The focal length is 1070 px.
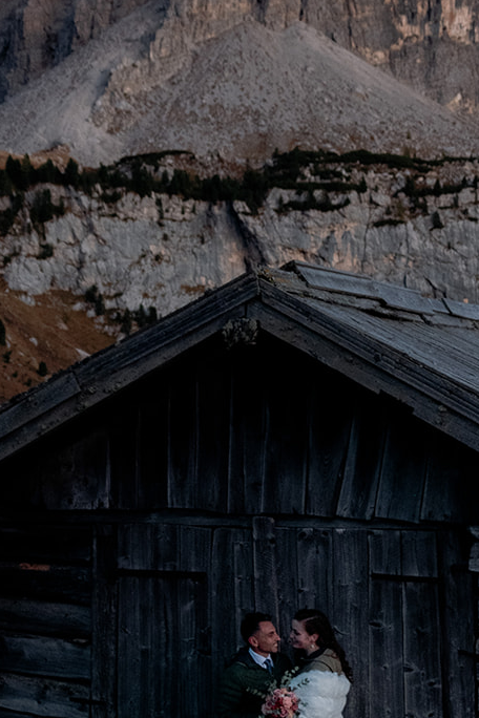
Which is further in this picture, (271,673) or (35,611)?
(35,611)

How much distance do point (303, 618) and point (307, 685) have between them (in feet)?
1.63

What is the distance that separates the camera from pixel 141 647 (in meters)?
9.79

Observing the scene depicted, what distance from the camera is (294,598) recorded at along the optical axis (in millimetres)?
9132

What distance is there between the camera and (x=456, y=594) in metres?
8.59

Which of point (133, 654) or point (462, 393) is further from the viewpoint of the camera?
point (133, 654)

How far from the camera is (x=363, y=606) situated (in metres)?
8.88

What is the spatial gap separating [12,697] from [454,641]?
4422mm

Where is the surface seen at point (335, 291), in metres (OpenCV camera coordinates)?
(0.91, -0.63, 9.97)

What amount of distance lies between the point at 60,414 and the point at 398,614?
337 centimetres

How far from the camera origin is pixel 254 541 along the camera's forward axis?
9328 millimetres

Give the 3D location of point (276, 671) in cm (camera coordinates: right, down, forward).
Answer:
(31, 247, 850)

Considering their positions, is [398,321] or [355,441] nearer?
[355,441]

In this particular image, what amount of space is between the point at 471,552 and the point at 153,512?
2.95 metres

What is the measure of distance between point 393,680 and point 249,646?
125 centimetres

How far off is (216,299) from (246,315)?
29 centimetres

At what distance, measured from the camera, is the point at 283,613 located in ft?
30.1

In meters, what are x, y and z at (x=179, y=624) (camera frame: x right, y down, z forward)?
(-0.52, 2.35, 9.63)

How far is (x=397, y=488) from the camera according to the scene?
347 inches

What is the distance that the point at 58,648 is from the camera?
33.6 feet

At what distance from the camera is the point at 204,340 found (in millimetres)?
9182
